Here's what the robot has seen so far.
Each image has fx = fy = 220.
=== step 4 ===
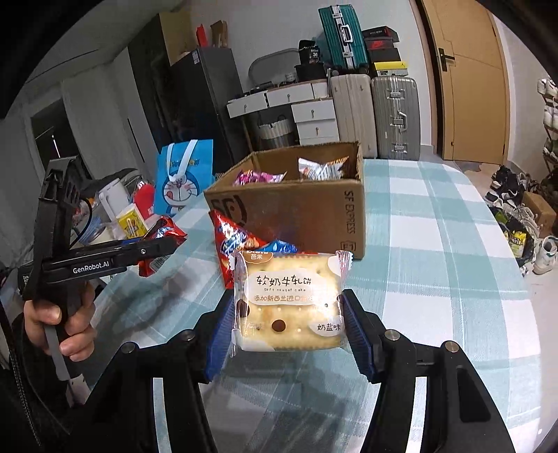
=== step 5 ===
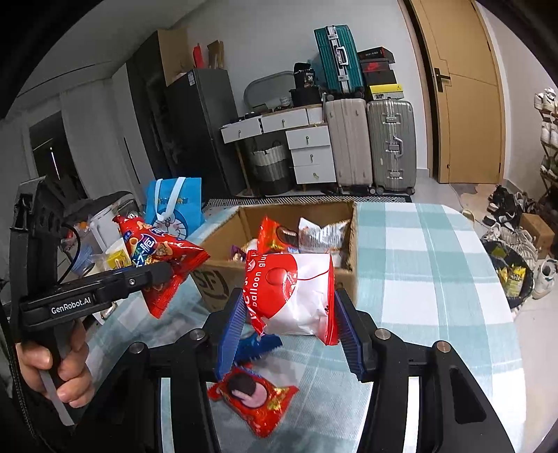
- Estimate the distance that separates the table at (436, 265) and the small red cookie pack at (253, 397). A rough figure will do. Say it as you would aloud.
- three hundred fifty-six millimetres
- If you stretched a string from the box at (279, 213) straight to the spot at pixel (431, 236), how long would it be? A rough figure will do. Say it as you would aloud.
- three hundred twenty-six millimetres
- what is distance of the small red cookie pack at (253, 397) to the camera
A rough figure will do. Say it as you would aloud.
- one hundred eighty-one millimetres
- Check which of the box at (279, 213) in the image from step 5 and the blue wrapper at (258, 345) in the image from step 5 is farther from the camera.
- the box
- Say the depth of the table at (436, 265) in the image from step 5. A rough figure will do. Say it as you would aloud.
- three hundred eighteen millimetres
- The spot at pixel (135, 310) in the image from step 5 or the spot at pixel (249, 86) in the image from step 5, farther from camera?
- the spot at pixel (249, 86) in the image from step 5
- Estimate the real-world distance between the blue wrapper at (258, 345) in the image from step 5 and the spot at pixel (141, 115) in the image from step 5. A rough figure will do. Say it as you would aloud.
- four thousand eleven millimetres
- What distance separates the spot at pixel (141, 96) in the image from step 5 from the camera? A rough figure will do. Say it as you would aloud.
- two thousand two hundred forty-seven millimetres
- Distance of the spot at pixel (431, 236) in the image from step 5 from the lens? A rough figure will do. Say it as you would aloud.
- three hundred eighty-four millimetres
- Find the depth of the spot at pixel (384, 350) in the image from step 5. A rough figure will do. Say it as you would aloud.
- sixty-three millimetres
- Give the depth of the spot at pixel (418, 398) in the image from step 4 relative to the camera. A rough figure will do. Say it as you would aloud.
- one hundred twenty-six millimetres
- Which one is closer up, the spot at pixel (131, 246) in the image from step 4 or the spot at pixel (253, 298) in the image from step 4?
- the spot at pixel (253, 298) in the image from step 4
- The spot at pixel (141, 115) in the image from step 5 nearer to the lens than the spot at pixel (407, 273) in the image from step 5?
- no
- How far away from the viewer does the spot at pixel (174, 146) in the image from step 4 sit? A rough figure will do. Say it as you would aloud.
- six hundred fifty-five millimetres
